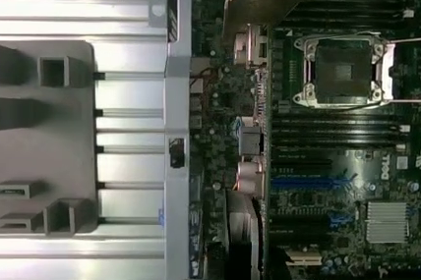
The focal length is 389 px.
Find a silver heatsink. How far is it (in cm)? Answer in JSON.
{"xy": [387, 221], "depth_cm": 41.1}
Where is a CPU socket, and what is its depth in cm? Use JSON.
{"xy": [339, 71], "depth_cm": 39.9}
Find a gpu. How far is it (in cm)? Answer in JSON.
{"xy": [244, 272], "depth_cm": 13.3}
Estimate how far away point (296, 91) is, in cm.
40.1
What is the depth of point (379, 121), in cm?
40.4
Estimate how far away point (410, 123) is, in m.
0.406
